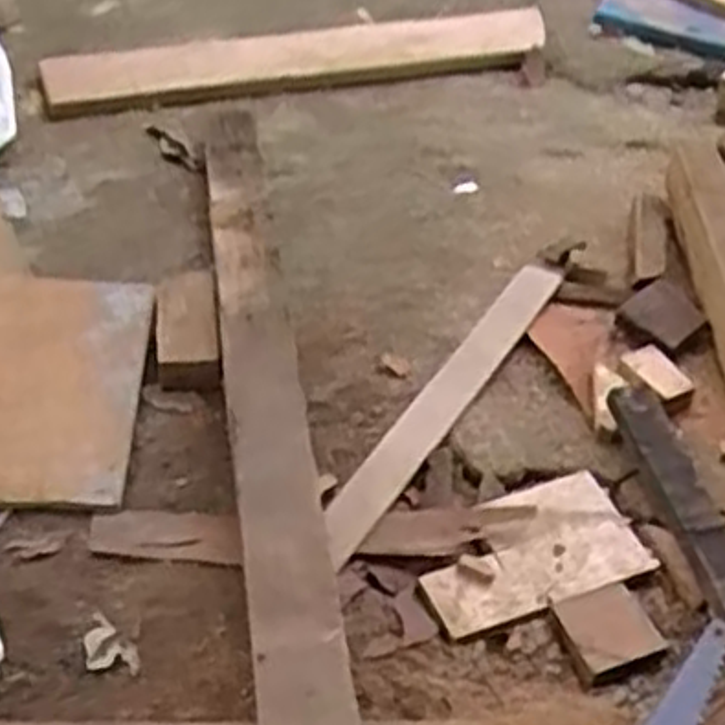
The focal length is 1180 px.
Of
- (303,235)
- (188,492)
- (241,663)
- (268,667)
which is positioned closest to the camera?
(268,667)

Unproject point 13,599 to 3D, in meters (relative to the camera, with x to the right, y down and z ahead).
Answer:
(-0.259, 0.176, 0.854)

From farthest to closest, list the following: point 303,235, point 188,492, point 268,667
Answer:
point 303,235
point 188,492
point 268,667

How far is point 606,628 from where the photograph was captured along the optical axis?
2.846 ft

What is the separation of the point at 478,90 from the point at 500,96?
0.091 feet

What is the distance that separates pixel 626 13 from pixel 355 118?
0.46 meters

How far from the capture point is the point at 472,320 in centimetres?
110.8

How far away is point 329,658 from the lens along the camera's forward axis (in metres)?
0.72

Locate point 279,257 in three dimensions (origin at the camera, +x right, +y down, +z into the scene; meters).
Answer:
(-0.078, -0.098, 1.109)

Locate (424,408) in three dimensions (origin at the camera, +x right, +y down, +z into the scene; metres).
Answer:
(0.053, 0.039, 1.012)

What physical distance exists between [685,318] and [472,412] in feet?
0.80

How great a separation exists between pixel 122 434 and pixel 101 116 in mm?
551

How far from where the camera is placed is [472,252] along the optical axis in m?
1.21

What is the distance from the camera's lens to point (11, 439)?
3.060 ft

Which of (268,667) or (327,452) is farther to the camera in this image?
(327,452)

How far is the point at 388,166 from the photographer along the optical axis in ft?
4.37

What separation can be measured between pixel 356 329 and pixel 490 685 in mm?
396

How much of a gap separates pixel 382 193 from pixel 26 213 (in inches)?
14.96

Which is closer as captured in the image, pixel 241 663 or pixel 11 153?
pixel 241 663

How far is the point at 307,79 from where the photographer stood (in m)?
1.44

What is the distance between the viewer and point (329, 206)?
125.8cm

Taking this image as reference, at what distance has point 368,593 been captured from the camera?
87.0cm
